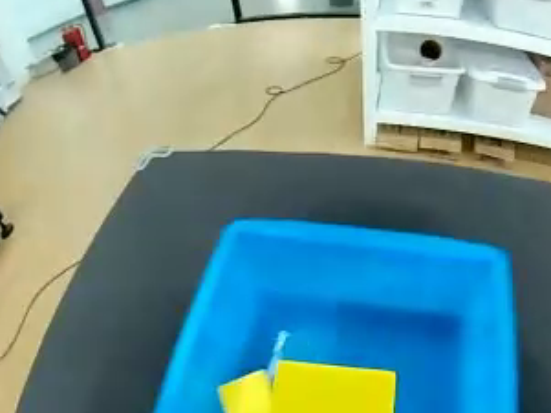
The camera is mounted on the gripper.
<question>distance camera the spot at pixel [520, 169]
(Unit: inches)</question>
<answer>approx. 53.4in</answer>
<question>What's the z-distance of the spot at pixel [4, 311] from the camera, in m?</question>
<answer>approx. 1.360m</answer>
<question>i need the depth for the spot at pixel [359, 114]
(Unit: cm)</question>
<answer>approx. 175.0cm</answer>
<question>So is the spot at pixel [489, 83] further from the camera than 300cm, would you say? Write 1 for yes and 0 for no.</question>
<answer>0</answer>
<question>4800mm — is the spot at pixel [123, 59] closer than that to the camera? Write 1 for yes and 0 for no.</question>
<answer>1</answer>
